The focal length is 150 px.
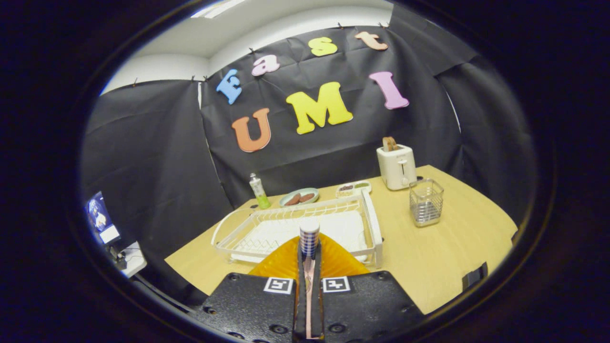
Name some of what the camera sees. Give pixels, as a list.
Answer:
- orange plate (333, 259)
- basket (426, 202)

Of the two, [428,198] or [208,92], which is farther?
[208,92]

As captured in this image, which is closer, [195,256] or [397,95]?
[195,256]

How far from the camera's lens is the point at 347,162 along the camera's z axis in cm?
86.5

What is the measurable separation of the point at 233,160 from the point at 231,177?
0.155 meters

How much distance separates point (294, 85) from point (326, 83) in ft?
0.675

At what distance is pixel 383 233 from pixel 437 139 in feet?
2.750

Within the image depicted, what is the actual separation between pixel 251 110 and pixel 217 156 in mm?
459

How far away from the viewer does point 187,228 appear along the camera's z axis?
2.261 feet

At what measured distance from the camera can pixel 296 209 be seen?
52.4cm

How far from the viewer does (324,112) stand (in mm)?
834

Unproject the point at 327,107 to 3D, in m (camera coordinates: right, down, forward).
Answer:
(0.105, -0.457, 0.824)

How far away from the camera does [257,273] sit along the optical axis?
7.6 cm

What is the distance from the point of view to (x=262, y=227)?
0.510 meters

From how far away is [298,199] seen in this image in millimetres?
727

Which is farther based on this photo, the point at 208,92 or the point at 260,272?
the point at 208,92

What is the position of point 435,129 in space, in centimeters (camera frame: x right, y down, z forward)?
(78.6, -33.0, 66.6)

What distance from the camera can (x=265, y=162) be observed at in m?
0.980
